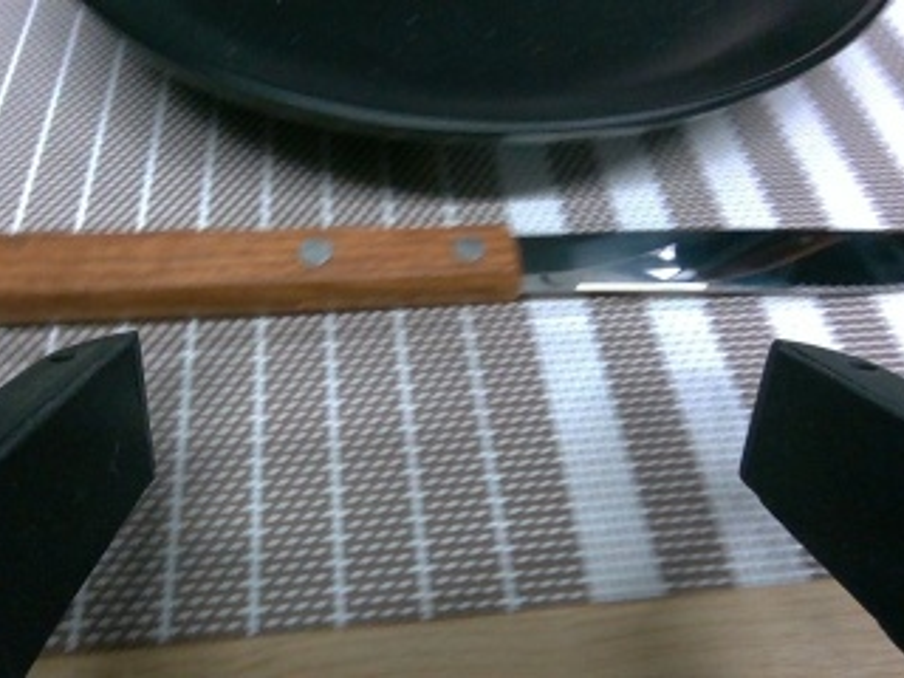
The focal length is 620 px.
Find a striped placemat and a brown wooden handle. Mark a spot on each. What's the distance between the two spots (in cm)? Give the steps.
Striped placemat: at (442, 461), depth ≈ 10.2 cm
Brown wooden handle: at (38, 275), depth ≈ 10.5 cm
Offset in the image plane ≈ 7.6 cm
Depth offset = 10.5 - 10.2 = 0.3 cm
Straight-line distance = √(offset in the image plane² + depth offset²) = √(7.6² + 0.3²) = 7.6 cm
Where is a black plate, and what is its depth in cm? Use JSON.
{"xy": [388, 66], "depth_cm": 13.3}
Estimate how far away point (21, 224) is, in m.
0.126
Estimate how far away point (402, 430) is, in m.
0.105
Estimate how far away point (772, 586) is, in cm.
9.3
